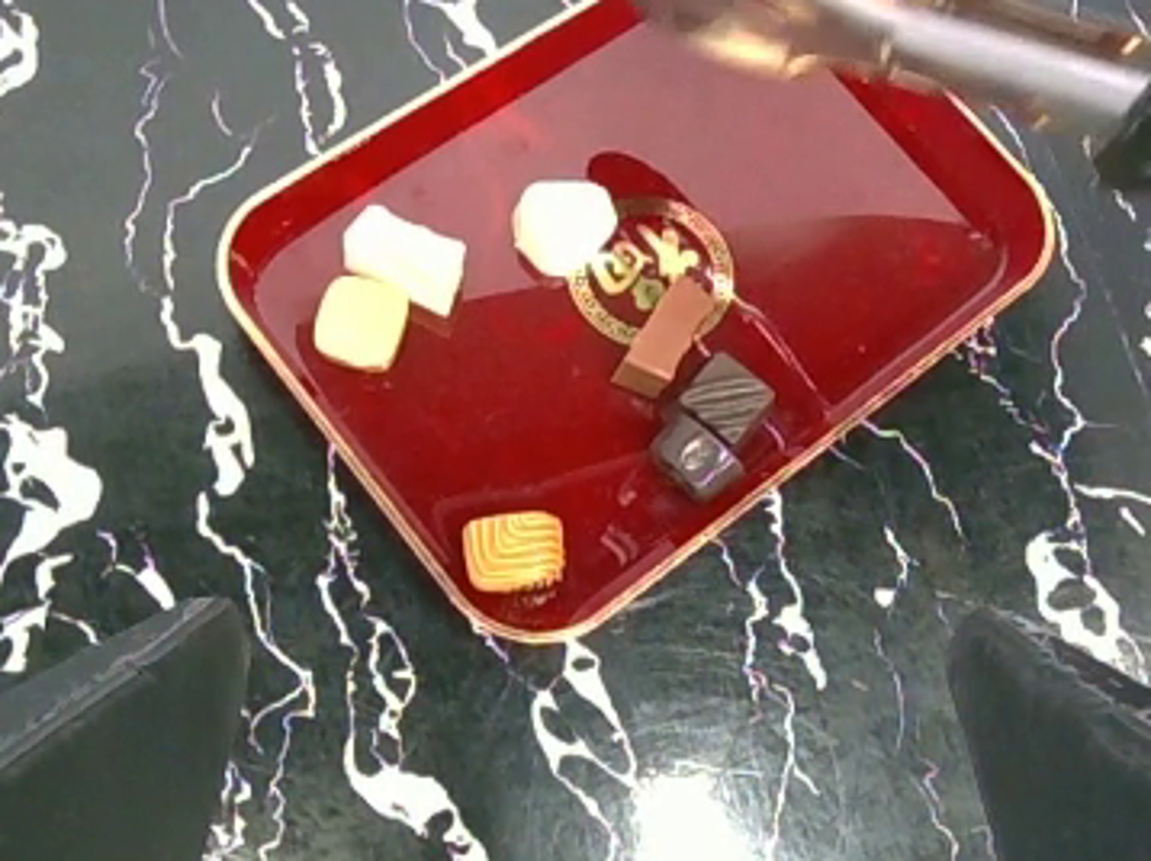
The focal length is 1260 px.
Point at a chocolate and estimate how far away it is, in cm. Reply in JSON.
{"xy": [692, 454], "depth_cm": 36.9}
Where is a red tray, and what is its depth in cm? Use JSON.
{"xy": [872, 226], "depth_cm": 42.7}
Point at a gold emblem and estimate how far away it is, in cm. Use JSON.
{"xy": [663, 242], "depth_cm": 41.4}
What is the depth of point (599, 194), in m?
0.408
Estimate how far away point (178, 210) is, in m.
0.398
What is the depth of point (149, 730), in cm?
11.9
